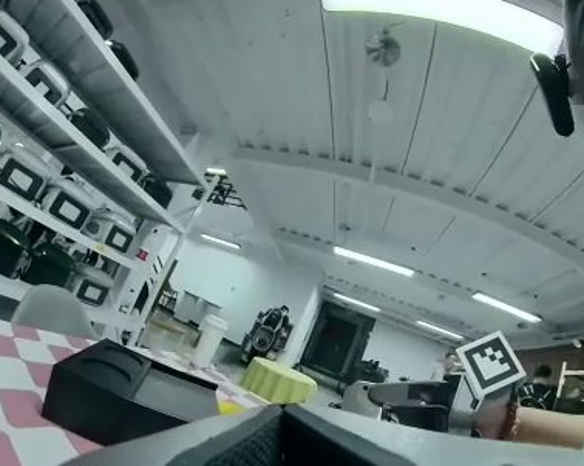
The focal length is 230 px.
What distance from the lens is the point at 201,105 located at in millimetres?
2367

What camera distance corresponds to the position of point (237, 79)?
2.182 m

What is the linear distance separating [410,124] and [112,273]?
2925 millimetres

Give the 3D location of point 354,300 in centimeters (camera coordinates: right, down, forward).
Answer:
(144.7, 148.8, 508.4)

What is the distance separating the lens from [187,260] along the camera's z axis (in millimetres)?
5714

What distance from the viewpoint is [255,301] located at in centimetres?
503.6

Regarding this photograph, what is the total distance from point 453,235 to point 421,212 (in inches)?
22.58

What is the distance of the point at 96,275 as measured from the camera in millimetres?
1311

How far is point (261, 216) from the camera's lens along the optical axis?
4.242 meters

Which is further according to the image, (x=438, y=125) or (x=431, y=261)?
(x=431, y=261)

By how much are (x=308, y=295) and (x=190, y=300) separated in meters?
2.909

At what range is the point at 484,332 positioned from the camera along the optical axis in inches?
169.34

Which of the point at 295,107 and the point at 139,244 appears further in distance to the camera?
the point at 295,107

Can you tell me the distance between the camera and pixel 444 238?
289.2 cm

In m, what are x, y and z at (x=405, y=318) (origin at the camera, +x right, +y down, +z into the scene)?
(2.609, 1.834, 4.770)

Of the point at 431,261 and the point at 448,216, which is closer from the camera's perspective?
the point at 448,216

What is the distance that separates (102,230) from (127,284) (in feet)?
2.016

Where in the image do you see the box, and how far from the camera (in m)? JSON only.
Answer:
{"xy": [115, 389], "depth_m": 0.205}
